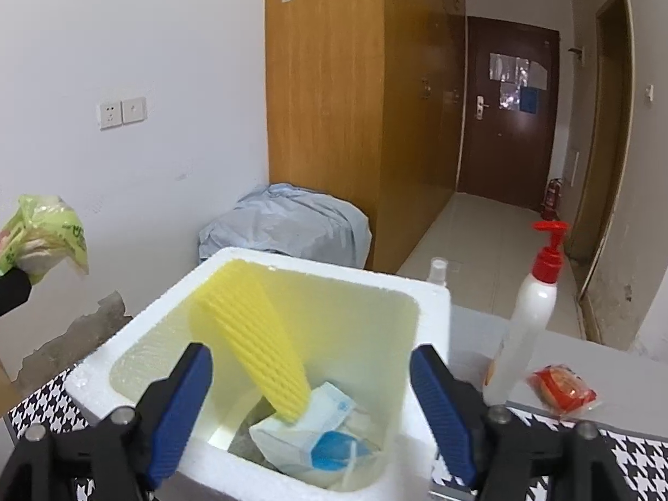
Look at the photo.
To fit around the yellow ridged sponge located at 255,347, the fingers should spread 4.0 cm.
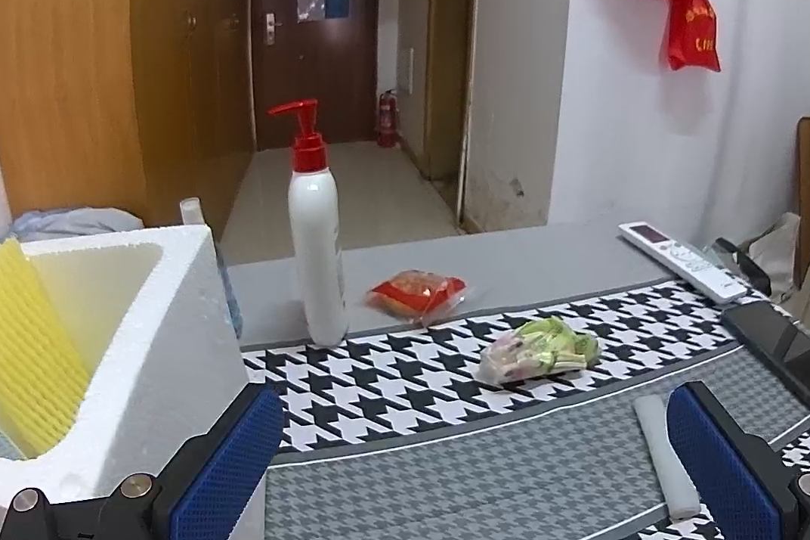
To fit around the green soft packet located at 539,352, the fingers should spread 4.8 cm.
